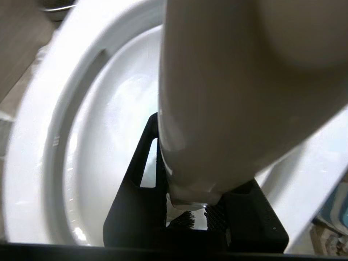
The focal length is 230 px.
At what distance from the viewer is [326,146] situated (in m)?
0.275

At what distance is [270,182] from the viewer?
1.010 ft

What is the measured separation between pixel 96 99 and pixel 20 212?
174mm

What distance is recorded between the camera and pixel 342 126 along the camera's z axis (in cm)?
27.8

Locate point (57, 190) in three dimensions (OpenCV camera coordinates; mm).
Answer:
(-145, 74, 280)

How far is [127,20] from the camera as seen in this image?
0.292 metres

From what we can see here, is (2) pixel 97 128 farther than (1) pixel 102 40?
Yes

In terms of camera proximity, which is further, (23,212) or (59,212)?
(59,212)

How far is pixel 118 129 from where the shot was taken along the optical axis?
1.236 ft

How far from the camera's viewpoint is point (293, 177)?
0.273 metres

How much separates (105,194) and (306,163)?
0.266 m

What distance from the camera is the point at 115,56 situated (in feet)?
1.097

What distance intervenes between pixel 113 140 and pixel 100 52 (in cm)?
13.7

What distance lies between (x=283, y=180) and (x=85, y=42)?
0.290 meters

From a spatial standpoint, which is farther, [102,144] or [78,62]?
[102,144]

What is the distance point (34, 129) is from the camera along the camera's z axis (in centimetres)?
25.5

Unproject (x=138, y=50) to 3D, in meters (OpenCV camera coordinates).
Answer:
(-0.055, -0.122, 0.355)

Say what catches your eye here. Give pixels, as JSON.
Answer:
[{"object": "toilet brush", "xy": [218, 108]}]
